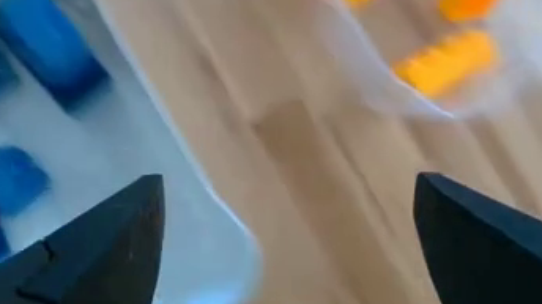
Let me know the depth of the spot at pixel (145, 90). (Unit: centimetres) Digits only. 30.0
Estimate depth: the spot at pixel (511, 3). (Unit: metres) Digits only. 0.378
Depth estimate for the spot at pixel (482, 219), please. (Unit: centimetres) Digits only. 8.4
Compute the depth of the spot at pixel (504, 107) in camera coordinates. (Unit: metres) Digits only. 0.372
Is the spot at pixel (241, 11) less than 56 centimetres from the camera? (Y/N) Y
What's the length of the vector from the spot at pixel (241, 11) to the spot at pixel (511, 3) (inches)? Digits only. 8.1
